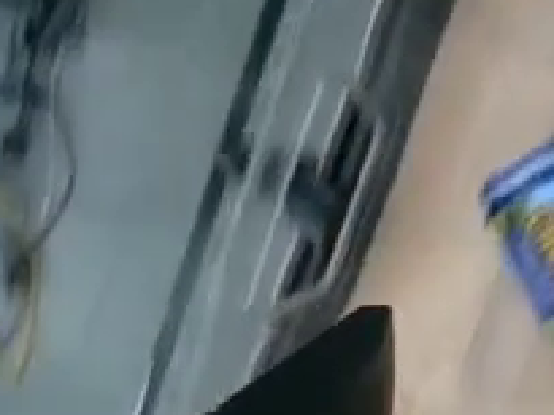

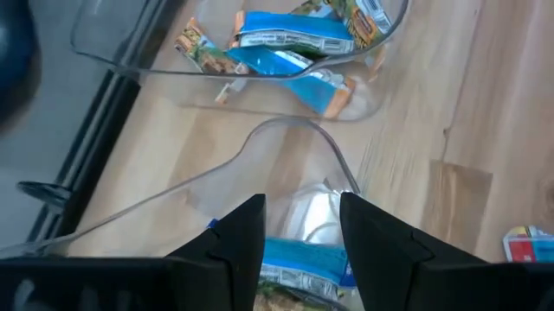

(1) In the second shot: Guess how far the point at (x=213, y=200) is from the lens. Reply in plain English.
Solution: Somewhere near 0.26 m.
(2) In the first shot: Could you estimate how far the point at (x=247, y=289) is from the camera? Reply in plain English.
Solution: That's 0.39 m.
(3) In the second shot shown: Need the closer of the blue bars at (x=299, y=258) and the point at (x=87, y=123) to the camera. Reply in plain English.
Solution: Closer: the blue bars at (x=299, y=258)
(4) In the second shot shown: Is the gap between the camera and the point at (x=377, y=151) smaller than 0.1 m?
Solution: No
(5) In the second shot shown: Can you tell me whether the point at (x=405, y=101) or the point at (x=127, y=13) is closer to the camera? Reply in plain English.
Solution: The point at (x=405, y=101).
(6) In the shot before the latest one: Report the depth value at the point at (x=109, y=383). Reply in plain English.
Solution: It's roughly 2.67 m from the lens.
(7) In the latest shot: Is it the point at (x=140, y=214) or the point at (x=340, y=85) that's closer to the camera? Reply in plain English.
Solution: Closer: the point at (x=340, y=85)
